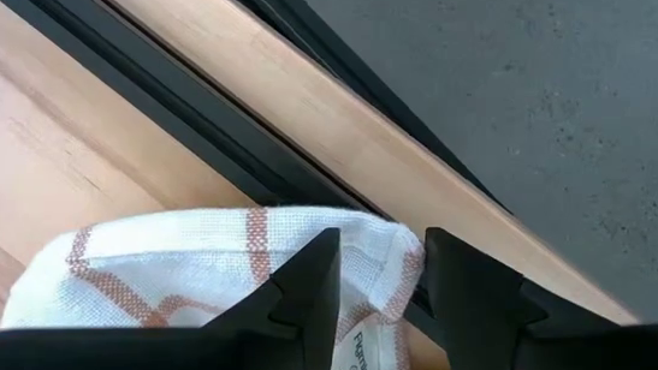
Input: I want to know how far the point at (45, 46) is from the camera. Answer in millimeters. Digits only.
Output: 158
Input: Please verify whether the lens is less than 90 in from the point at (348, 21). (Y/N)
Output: Y
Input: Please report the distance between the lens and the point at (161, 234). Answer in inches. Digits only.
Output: 4.9
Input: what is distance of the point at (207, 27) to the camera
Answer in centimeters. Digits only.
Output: 13.7
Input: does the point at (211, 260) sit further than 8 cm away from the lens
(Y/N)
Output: Y
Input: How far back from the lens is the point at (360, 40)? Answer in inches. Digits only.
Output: 36.7
